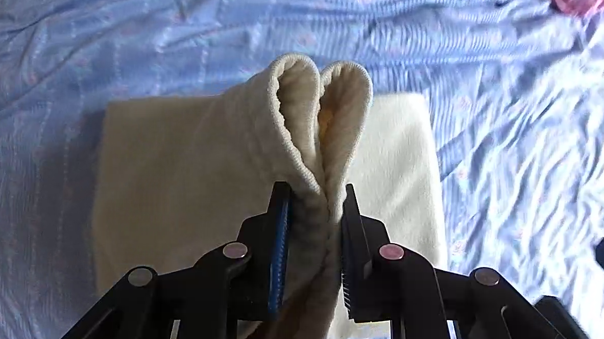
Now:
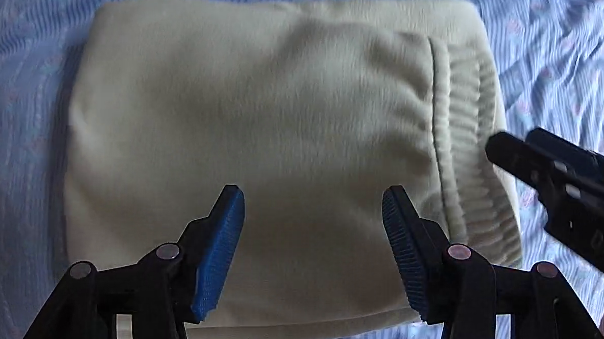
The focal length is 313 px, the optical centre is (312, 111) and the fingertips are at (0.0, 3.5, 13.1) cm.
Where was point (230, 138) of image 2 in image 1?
[219, 217]
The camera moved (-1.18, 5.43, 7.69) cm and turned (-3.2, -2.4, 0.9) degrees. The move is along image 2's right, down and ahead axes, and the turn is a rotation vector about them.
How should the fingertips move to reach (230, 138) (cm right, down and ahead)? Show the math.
In image 1: (219, 217)
Lens distortion: too large to triangulate
Depth ≈ 17.3 cm
Right of the camera ≈ -4.7 cm
Down from the camera ≈ 1.5 cm
Offset = (right, down, depth) - fingertips = (-4.7, 1.5, 17.3) - (0.0, 3.5, 13.1) = (-4.7, -2.0, 4.2) cm
Between the fingers? no
